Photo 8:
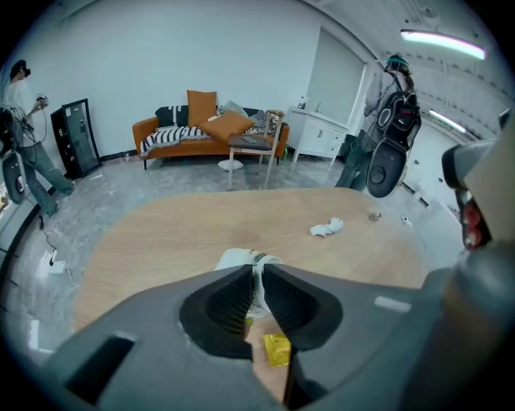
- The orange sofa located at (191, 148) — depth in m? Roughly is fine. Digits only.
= 1.1
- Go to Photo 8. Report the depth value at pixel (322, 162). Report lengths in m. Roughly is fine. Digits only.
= 2.3
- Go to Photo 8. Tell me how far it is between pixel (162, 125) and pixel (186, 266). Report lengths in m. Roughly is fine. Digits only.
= 1.9
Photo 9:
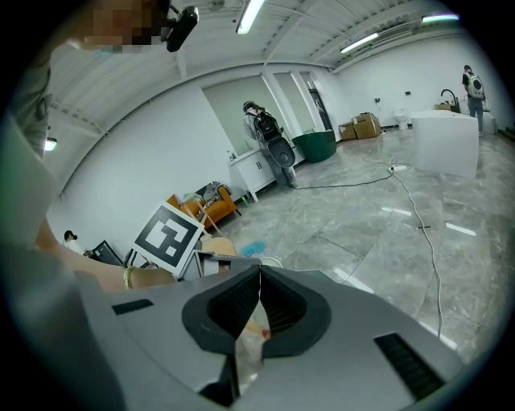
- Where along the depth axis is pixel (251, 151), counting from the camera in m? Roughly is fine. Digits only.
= 1.9
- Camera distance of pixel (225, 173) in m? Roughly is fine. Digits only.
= 2.2
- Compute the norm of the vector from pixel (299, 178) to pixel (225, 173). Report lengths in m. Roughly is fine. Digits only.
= 1.4
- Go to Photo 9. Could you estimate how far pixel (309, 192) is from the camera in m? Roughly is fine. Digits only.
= 1.5
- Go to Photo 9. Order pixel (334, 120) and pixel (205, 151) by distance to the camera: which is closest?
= pixel (205, 151)
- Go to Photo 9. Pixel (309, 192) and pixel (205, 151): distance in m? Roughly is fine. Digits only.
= 1.9
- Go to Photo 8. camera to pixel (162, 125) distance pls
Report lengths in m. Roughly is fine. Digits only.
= 1.2
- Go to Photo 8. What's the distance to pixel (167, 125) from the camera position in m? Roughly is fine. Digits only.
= 1.3
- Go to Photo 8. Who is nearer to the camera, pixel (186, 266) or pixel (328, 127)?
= pixel (186, 266)
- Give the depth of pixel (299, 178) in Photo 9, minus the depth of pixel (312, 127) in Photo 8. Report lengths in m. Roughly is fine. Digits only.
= 0.5
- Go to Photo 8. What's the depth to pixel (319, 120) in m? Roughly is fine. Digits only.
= 1.5
